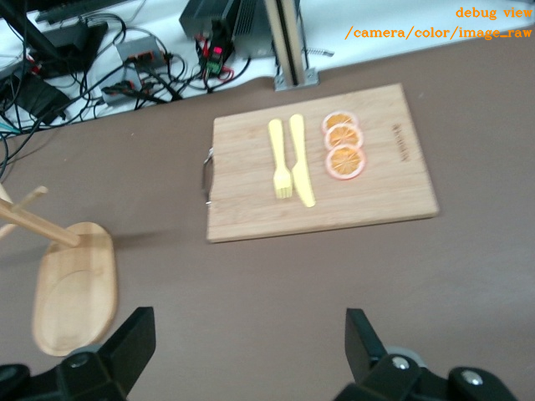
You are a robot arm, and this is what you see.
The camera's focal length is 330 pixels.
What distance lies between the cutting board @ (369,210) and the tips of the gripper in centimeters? Approximately 32.9 cm.
